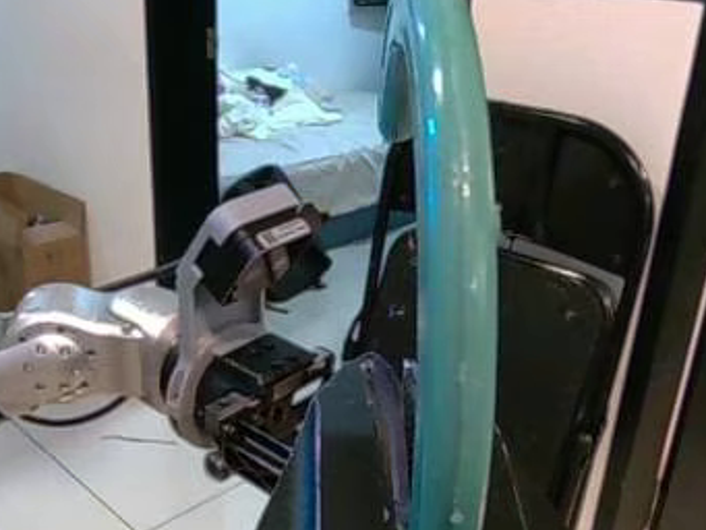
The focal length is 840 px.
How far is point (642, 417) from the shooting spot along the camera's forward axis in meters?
1.124

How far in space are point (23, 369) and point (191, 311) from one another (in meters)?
0.099

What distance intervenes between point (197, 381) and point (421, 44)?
1.121 feet

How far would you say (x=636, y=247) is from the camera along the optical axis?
103.4 cm

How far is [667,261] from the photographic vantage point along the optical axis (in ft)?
3.450

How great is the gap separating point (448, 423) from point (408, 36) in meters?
0.033

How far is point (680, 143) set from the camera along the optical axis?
1.012 meters

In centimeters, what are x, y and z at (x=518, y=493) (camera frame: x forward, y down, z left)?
(8.0, 2.2, -1.6)

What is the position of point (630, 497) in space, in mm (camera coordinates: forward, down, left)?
(1165, 323, -385)

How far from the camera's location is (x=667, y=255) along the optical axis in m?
1.050

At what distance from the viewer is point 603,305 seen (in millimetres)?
1049

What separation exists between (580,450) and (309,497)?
1053 mm

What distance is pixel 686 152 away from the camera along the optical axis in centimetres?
101.0

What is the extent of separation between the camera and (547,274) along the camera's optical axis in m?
1.092

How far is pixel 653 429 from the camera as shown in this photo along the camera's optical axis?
1142 mm

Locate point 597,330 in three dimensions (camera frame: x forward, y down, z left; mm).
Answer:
(1049, 80, -304)
